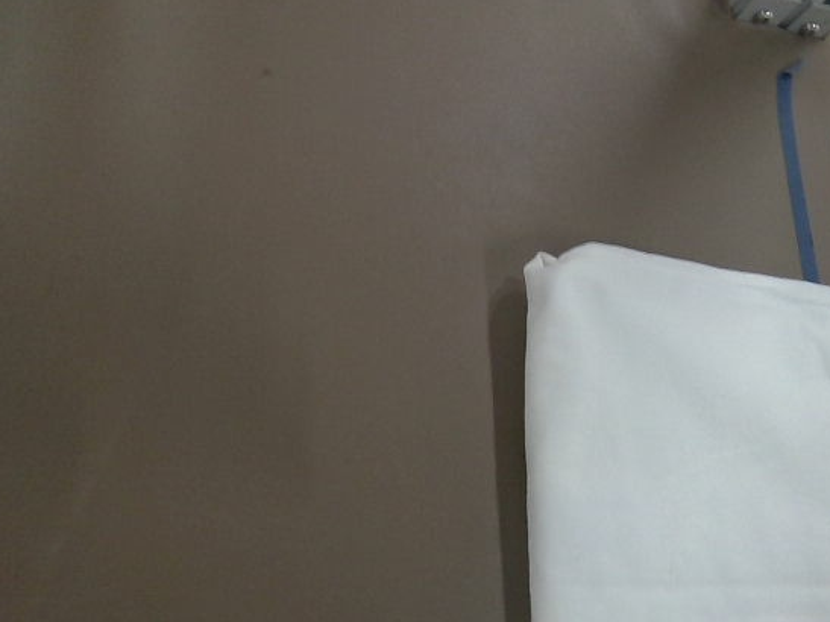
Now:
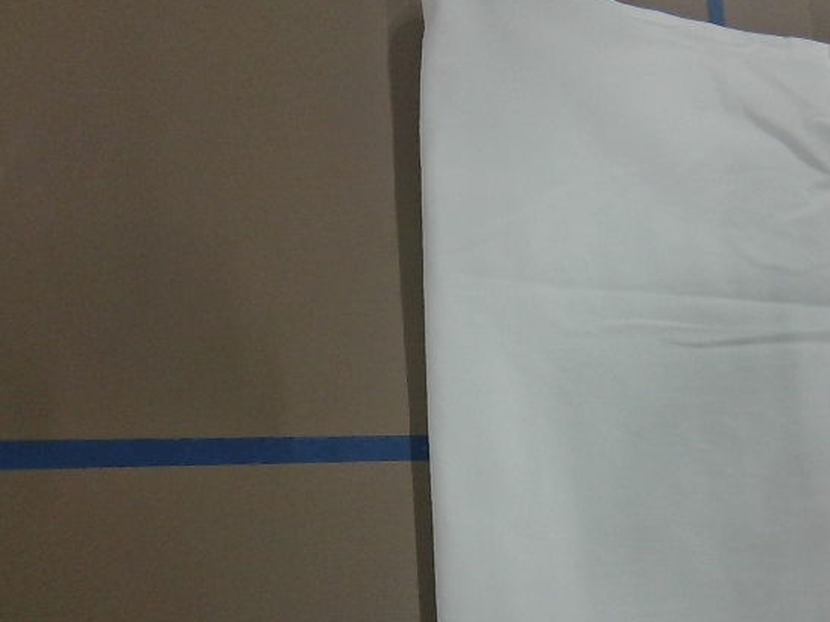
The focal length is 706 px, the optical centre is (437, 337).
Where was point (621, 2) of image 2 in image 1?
[718, 265]
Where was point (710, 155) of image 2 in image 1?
[818, 428]
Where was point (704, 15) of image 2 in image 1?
[799, 273]
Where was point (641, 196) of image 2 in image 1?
[751, 478]
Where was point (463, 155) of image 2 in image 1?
[573, 448]
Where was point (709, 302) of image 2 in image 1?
[826, 593]
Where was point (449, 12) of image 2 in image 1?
[558, 299]
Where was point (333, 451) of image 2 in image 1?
out of view
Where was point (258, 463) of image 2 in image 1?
out of view
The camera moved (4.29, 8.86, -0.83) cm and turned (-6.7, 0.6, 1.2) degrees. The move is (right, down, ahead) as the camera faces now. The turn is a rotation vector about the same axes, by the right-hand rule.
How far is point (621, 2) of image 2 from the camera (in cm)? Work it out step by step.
In image 1: (718, 265)
Lens distortion: small
Without the rotation = (718, 265) rotated by (6.7, -0.6, -1.2) degrees = (712, 175)
Disparity in y = 175 - 2 = 173 px
Pixels from centre = 175 - 337 = -162 px
Depth = (focal length · move down - pixels from centre · move ahead) / disparity = (706 · 8.86 - (-162) · (-0.83)) / 173 = (6255.16 - 134.46) / 173 = 6120.7 / 173 = 35.4 cm
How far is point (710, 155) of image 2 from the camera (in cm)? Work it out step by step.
In image 1: (818, 428)
Lens distortion: small
Without the rotation = (818, 428) rotated by (6.7, -0.6, -1.2) degrees = (807, 337)
Disparity in y = 337 - 155 = 182 px
Pixels from centre = 337 - 337 = 0 px
Depth = (focal length · move down - pixels from centre · move ahead) / disparity = (706 · 8.86 - 0 · (-0.83)) / 182 = (6255.16 - 0) / 182 = 6255.16 / 182 = 34.4 cm
